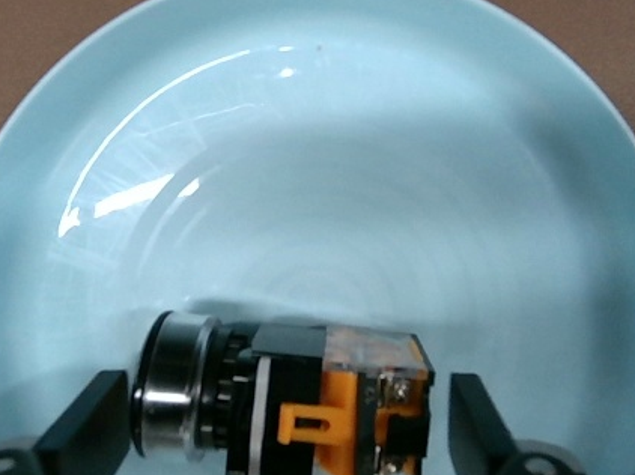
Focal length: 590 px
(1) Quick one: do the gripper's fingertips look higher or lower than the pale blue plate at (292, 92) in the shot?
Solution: Lower.
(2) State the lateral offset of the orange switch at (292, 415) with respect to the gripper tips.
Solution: 3mm right.
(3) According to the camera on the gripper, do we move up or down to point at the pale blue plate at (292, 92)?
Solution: Up.
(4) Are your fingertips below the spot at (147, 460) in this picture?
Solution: No.
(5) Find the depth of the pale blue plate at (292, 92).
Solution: 157mm.
